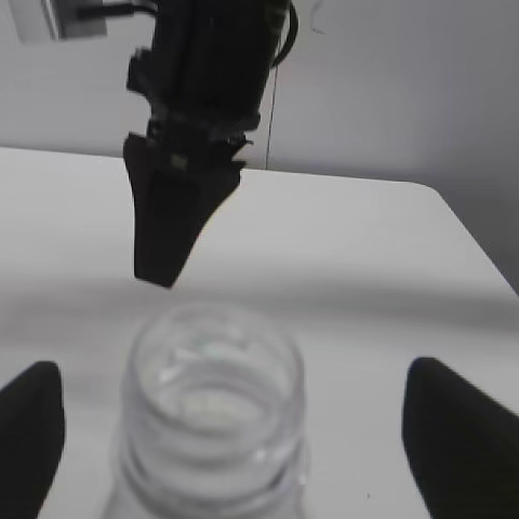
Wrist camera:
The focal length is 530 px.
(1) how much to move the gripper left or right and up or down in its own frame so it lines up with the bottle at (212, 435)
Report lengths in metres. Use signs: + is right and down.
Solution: (-0.009, 0.124)
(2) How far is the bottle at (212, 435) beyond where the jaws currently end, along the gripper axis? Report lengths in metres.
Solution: 0.131
